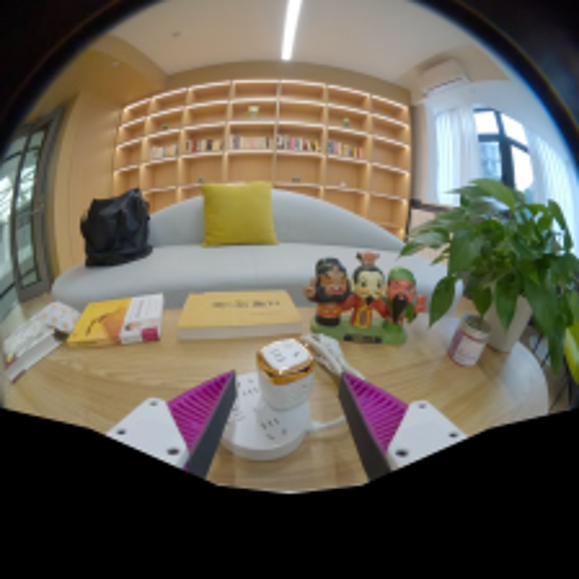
Question: Now find how far pixel x=290, y=182 is from pixel x=262, y=153.
(A) 90 centimeters (B) 171 centimeters (C) 25 centimeters (D) 47 centimeters
Answer: D

Question: Now find how far pixel x=339, y=122 is from pixel x=241, y=140.
(A) 122 centimeters (B) 220 centimeters
Answer: A

Question: Now find how far pixel x=373, y=109 is from pixel x=443, y=174.
(A) 61 centimeters (B) 124 centimeters (C) 15 centimeters (D) 30 centimeters
Answer: B

Question: Give the depth of pixel x=414, y=195 relative to the camera.
(A) 248 centimeters (B) 372 centimeters
Answer: A

